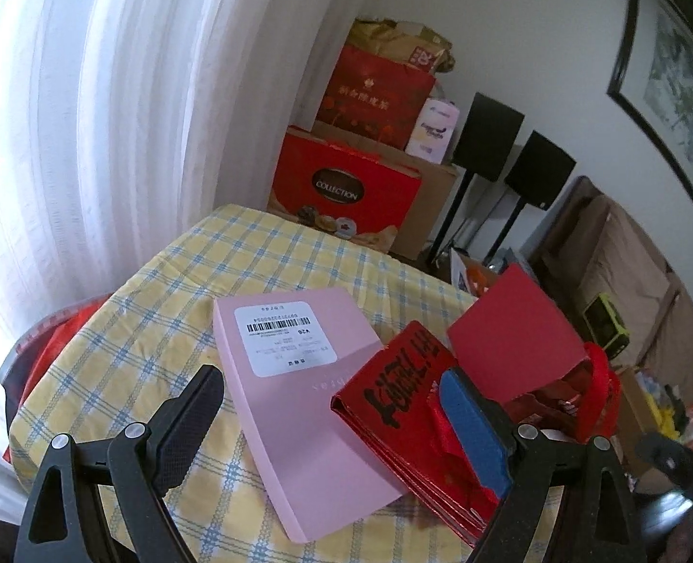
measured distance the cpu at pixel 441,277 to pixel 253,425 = not in view
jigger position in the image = can't see any jigger
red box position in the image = 516,339
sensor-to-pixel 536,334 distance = 0.19 m
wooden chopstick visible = false
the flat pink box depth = 0.17 m
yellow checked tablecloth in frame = true
